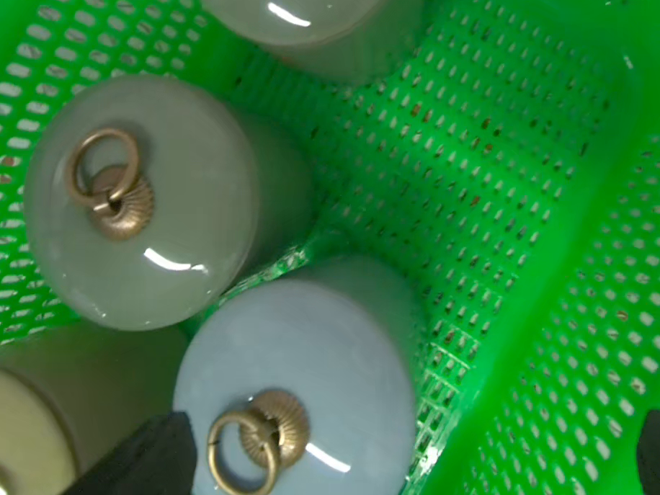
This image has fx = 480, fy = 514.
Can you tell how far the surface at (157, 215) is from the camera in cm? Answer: Approximately 16.8cm
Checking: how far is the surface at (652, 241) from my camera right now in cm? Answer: Approximately 16.5cm
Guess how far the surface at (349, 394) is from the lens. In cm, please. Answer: Approximately 15.9cm
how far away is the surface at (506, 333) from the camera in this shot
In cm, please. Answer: Approximately 23.3cm
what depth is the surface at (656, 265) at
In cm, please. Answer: Approximately 16.0cm
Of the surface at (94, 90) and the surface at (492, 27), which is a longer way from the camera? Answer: The surface at (492, 27)
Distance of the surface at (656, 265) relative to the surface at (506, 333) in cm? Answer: Approximately 8.6cm
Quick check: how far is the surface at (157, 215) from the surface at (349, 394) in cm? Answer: Approximately 8.1cm
